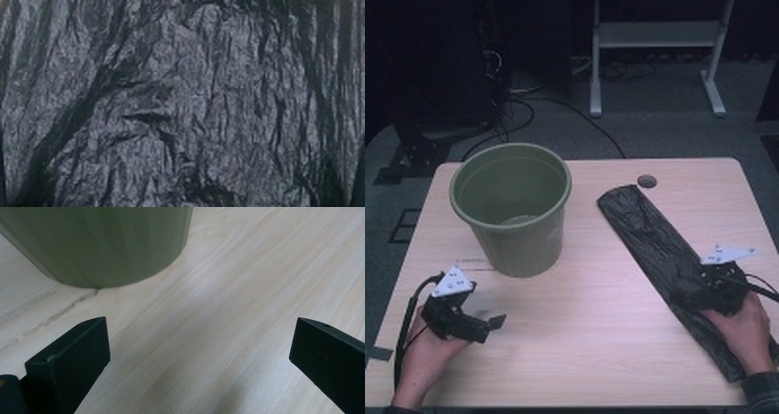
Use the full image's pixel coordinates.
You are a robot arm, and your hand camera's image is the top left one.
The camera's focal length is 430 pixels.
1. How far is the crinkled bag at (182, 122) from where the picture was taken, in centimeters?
About 9.8 cm from the camera.
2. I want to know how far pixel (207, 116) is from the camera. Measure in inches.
Its depth is about 3.9 in.
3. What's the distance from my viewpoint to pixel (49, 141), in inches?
Roughly 3.7 in from the viewpoint.
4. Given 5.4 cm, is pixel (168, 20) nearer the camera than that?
nope
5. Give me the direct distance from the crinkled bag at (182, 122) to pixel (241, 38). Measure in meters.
They're about 0.029 m apart.
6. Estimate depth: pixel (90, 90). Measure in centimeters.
9.9 cm, roughly.
